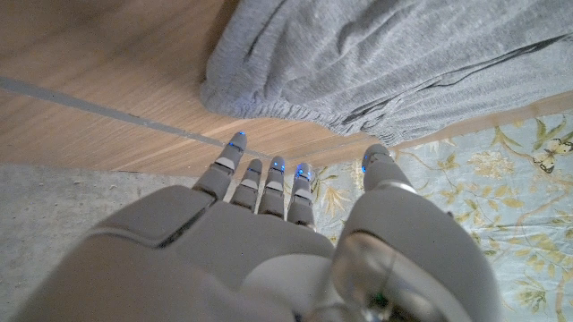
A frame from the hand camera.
[INFO] nearer the camera, point x=218, y=107 or point x=420, y=131: Point x=218, y=107
[INFO] farther object (point x=136, y=73 | point x=313, y=103): Point x=313, y=103
[INFO] farther from viewpoint point x=333, y=222 vs point x=205, y=165: Point x=333, y=222
[INFO] point x=319, y=139 depth value: 39.0 centimetres
